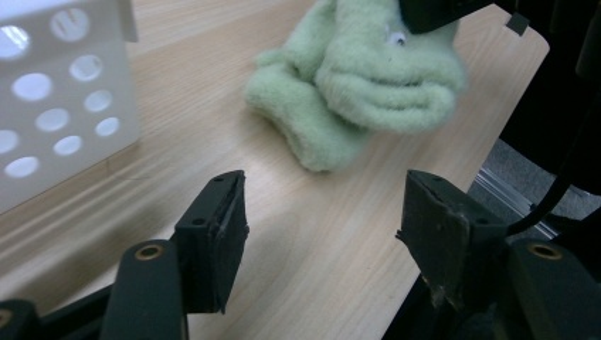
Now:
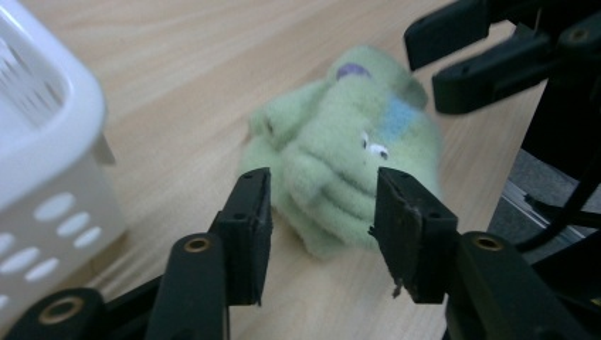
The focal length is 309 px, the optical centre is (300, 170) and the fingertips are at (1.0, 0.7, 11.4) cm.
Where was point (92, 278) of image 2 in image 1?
[106, 176]
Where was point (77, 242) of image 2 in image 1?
[99, 127]
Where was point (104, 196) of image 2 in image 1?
[125, 82]
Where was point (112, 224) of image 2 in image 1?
[129, 122]
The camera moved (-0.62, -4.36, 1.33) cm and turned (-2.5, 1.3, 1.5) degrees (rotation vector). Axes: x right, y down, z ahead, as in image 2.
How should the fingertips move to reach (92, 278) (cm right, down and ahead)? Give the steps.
In image 1: (106, 176)
Lens distortion: small
Corrected for the turn = (106, 176) rotated by (2.5, -1.3, -1.5) degrees = (96, 168)
Shift in y = 168 - 278 = -110 px
Pixels from centre = 168 - 170 = -2 px
Depth = (focal length · move down - pixels from centre · move ahead) / shift = (309 · (-4.36) - (-2) · 1.33) / (-110) = (-1347.24 - (-2.66)) / (-110) = -1344.58 / (-110) = 12.2 cm
Right of the camera ≈ -8.3 cm
Down from the camera ≈ 4.4 cm
Offset = (right, down, depth) - fingertips = (-8.3, 4.4, 12.2) - (1.0, 0.7, 11.4) = (-9.3, 3.7, 0.8) cm
Would the fingertips close on that exact spot? no
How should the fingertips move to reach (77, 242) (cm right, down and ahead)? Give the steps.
In image 1: (99, 127)
Lens distortion: small
Corrected for the turn = (99, 127) rotated by (2.5, -1.3, -1.5) degrees = (86, 118)
Shift in y = 118 - 242 = -124 px
Pixels from centre = 118 - 170 = -52 px
Depth = (focal length · move down - pixels from centre · move ahead) / shift = (309 · (-4.36) - (-52) · 1.33) / (-124) = (-1347.24 - (-69.16)) / (-124) = -1278.08 / (-124) = 10.3 cm
Right of the camera = (x - centre x) · depth / focal length = (77 - 300) · 10.3 / 309 = -7.4 cm
Down from the camera = (y - centre y) · depth / focal length = (242 - 170) · 10.3 / 309 = 2.4 cm
Offset = (right, down, depth) - fingertips = (-7.4, 2.4, 10.3) - (1.0, 0.7, 11.4) = (-8.4, 1.7, -1.1) cm
Would the fingertips close on that exact spot? no
